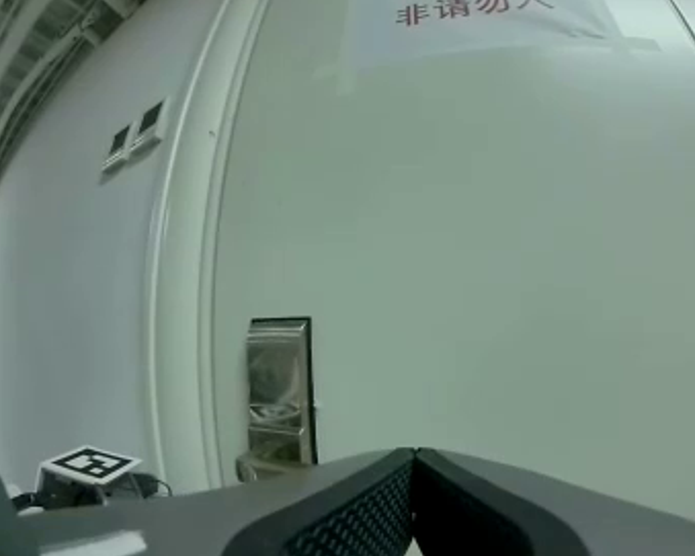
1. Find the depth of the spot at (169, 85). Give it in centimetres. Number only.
49.7
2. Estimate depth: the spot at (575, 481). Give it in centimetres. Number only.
16.5
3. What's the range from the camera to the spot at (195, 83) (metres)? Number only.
0.425
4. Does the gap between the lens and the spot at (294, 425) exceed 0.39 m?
No.
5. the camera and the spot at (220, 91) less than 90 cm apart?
Yes.
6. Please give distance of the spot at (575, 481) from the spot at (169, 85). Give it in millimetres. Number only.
776
